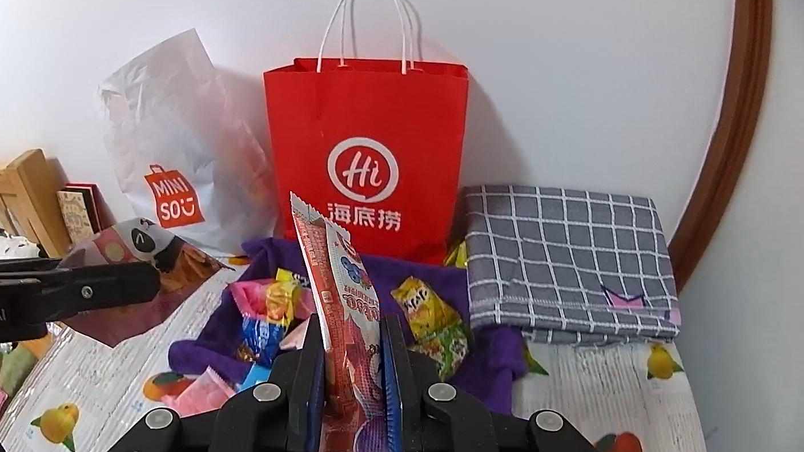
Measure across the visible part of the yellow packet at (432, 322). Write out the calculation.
Physical span ≈ 5.8 cm
Endpoints: (414, 340), (450, 305)
Span in pixels = √((450 − 414)² + (340 − 305)²) = 50 px
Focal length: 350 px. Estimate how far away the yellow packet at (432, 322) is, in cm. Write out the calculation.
Distance from the camera = focal length × physical span / span in pixels = 350 × 5.8 / 50 = 40.6 cm
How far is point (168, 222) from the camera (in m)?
0.46
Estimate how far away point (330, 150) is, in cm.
39.5
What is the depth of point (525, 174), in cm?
47.3
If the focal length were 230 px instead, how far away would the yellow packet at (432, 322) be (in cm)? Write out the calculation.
Distance from the camera = focal length × physical span / span in pixels = 230 × 5.8 / 50 = 26.7 cm
